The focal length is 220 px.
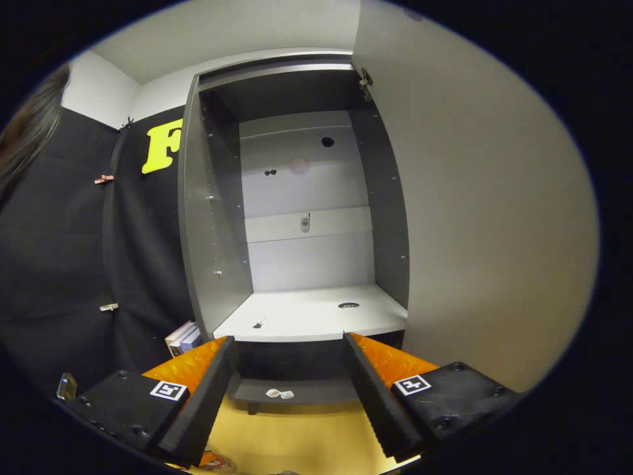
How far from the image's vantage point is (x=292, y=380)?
1.347 ft

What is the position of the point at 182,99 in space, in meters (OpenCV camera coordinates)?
(-0.659, -0.852, 0.717)

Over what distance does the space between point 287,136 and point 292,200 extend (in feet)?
0.757

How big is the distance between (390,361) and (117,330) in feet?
3.541

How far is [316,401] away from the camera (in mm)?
330

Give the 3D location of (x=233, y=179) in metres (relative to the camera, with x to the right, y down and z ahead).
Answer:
(-0.212, -0.176, 0.504)

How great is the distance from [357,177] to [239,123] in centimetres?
42.2

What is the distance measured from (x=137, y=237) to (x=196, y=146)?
67.7cm

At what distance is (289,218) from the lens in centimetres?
57.4

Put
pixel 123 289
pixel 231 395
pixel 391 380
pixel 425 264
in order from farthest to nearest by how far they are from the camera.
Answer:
pixel 123 289
pixel 231 395
pixel 425 264
pixel 391 380

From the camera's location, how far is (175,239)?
69.4 cm

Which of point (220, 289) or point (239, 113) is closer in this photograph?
point (220, 289)

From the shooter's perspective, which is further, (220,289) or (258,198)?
(258,198)

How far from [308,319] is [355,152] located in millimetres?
519

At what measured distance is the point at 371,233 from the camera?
1.897 ft

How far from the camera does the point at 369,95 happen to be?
34.7 centimetres

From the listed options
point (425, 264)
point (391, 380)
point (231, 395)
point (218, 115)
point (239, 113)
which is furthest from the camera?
point (239, 113)

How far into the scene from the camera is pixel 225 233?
0.427 metres

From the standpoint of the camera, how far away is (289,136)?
56.9 cm

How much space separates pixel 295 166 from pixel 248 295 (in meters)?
0.430

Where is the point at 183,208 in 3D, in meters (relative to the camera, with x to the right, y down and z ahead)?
(-0.200, -0.053, 0.273)

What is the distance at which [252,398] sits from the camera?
1.087 ft

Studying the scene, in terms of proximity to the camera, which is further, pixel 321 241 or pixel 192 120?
pixel 321 241
